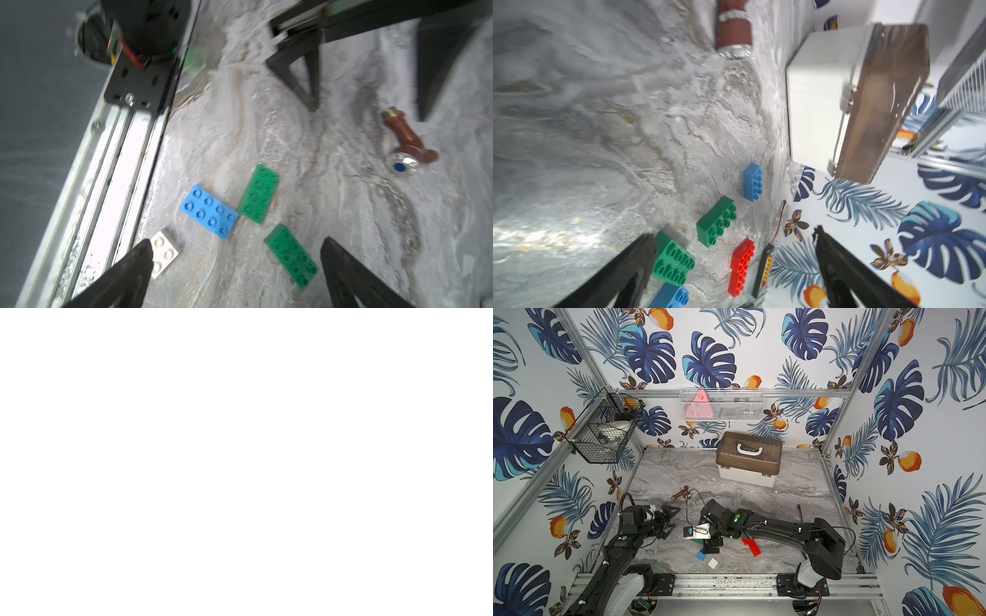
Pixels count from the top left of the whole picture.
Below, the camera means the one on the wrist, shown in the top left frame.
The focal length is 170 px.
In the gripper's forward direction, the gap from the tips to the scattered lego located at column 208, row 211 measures 9.7 cm.
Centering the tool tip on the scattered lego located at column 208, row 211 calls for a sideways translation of 3.8 cm to the left.
